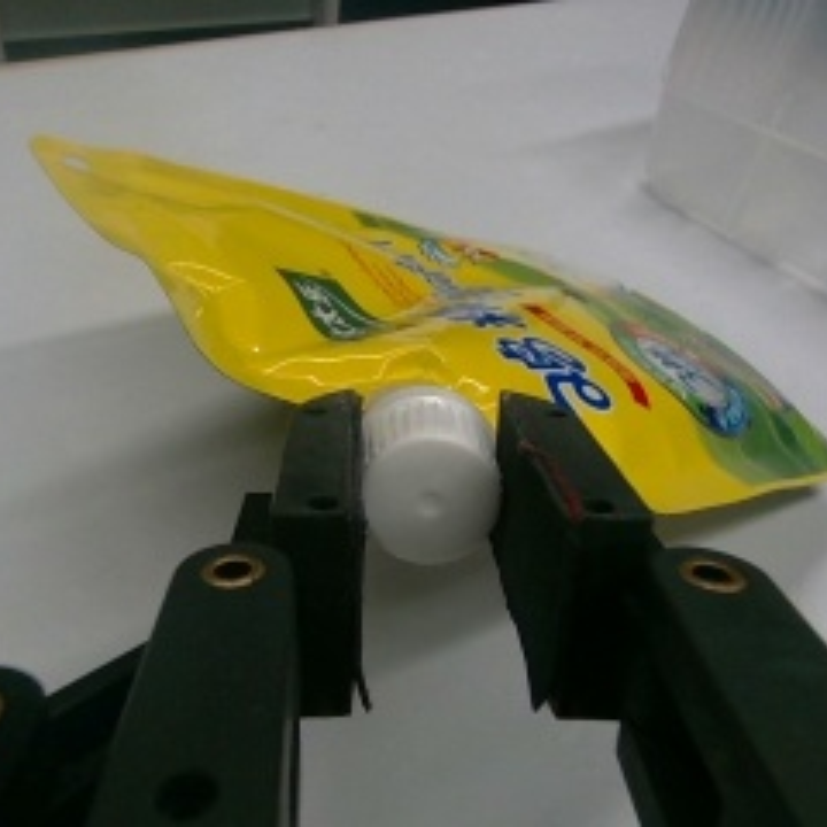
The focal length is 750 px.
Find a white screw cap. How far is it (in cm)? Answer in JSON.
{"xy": [432, 484], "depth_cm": 9.6}
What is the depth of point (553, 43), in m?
0.509
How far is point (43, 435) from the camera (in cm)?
22.1
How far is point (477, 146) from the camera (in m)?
0.383
